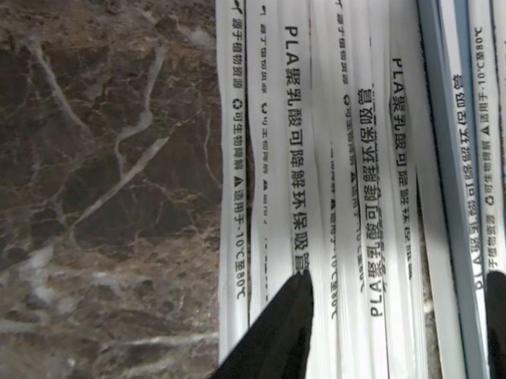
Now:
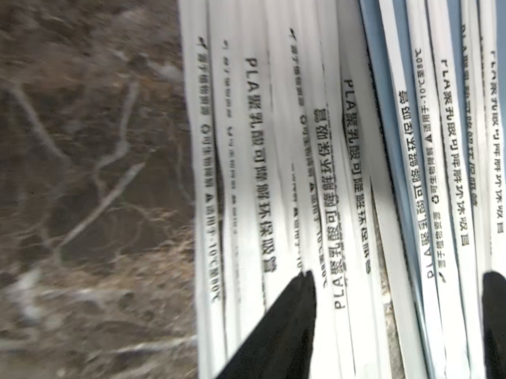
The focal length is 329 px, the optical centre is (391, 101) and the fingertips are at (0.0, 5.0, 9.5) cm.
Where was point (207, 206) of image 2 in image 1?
[235, 190]
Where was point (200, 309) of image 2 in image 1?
[223, 304]
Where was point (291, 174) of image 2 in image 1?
[329, 161]
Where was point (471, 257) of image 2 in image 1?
out of view
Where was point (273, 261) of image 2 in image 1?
[305, 258]
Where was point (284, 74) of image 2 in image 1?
[328, 47]
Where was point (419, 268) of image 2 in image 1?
[466, 277]
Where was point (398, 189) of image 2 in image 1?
[447, 186]
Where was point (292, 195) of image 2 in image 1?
[330, 184]
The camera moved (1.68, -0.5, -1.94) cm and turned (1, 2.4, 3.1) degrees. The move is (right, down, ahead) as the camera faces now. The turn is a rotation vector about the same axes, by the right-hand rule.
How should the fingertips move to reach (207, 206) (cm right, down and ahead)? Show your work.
Same point in image 1: (235, 190)
Lens distortion: small
Without the rotation = (235, 190) rotated by (-1, -2.4, -3.1) degrees = (222, 207)
Shift in x = 222 - 207 = 15 px
Pixels from centre = 222 - 391 = -169 px
Depth = (focal length * move right - pixels from centre * move ahead) / shift = (329 * 1.68 - (-169) * (-1.94)) / 15 = (552.72 - 327.86) / 15 = 224.86 / 15 = 15.0 cm
Right of the camera ≈ -8.4 cm
Down from the camera ≈ 4.5 cm
From the fingertips = (right, down, depth) - fingertips = (-8.4, 4.5, 15.0) - (0.0, 5.0, 9.5) = (-8.4, -0.5, 5.5) cm
Between the fingers? no
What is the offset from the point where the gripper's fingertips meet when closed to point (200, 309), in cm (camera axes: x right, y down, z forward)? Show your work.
Same point in image 1: (223, 304)
Lens distortion: small, but non-square pixels can throw off triangulation
Depth by eye ≈ 14.7 cm
Right of the camera ≈ -8.6 cm
Down from the camera ≈ 8.8 cm
From the fingertips = (right, down, depth) - fingertips = (-8.6, 8.8, 14.7) - (0.0, 5.0, 9.5) = (-8.6, 3.8, 5.2) cm
Between the fingers? no
